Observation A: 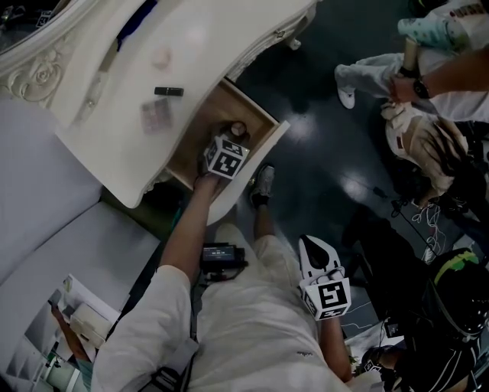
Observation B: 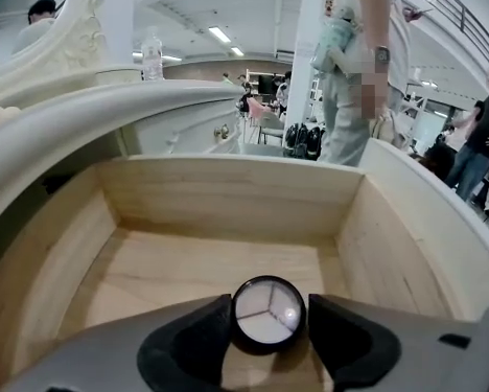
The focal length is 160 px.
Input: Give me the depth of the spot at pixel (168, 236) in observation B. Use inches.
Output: I'd say 6.2in.
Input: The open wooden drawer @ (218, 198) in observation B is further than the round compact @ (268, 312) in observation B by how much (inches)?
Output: by 2.1in
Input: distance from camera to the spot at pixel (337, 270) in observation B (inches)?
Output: I'd estimate 4.5in.
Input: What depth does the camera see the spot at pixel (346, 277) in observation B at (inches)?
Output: It's about 4.2in away.
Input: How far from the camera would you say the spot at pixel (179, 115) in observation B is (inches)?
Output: The camera is 7.9in from the spot at pixel (179, 115) in observation B.
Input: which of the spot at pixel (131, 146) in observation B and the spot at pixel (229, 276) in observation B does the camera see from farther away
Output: The spot at pixel (131, 146) in observation B is more distant.
